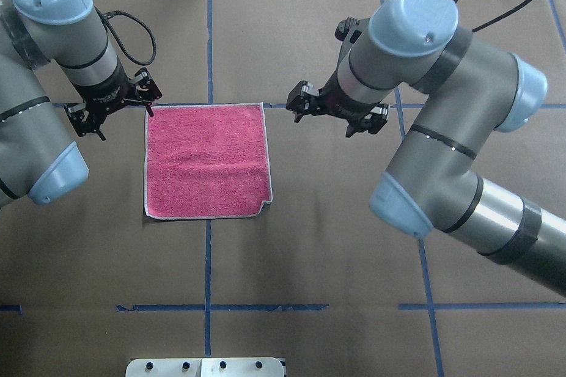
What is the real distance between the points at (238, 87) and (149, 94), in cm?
26.0
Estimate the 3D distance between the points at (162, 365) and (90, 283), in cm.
19.2
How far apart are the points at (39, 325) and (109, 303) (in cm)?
12.2
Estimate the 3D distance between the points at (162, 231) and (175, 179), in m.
0.102
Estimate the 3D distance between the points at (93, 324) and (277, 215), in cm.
38.3
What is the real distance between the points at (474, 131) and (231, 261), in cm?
47.0
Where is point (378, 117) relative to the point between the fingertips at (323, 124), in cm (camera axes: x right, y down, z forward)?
6.0, -0.3, -9.4
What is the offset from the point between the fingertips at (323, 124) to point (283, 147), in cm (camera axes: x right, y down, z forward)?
-5.0, 3.8, 12.4
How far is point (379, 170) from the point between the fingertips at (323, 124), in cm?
19.6
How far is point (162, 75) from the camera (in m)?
0.927
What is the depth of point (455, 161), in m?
0.455
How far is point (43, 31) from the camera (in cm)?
47.8
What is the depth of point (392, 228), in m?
0.810
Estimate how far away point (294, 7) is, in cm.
98.6
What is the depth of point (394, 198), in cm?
47.2
